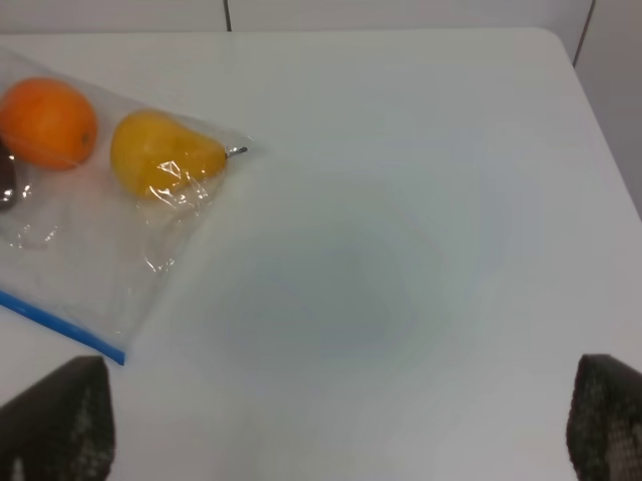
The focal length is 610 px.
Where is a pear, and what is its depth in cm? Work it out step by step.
Location: (158, 152)
Endpoints: (113, 168), (201, 134)
Apparent size = √((201 − 113)² + (168 − 134)²) = 94 px
True size ≈ 7.7 cm
Distance = focal length × true size ÷ apparent size = 610 × 7.7 ÷ 94 = 50.0 cm
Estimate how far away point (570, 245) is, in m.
0.476
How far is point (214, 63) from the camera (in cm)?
63.5
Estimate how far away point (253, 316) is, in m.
0.441
